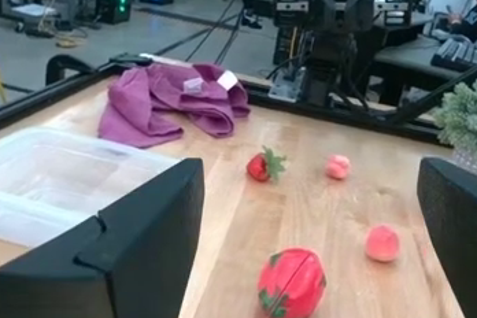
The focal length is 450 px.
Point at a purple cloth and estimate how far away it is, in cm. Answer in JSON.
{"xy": [147, 93], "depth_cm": 66.4}
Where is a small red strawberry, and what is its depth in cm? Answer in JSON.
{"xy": [265, 167], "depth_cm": 51.8}
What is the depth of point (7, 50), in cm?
334.3
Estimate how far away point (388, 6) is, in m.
0.59
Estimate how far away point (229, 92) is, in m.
0.71
